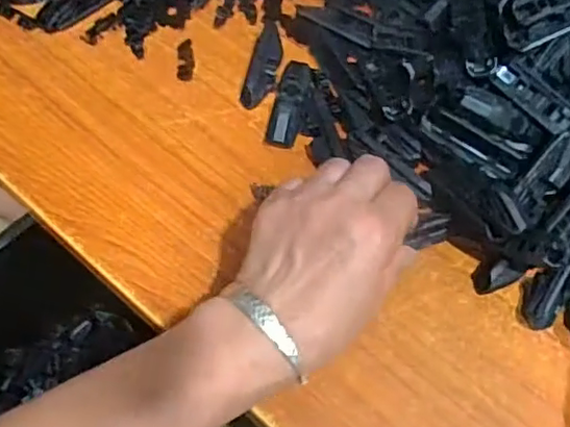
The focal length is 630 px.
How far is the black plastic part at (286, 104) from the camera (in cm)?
45.6
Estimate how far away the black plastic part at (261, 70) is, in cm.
46.7
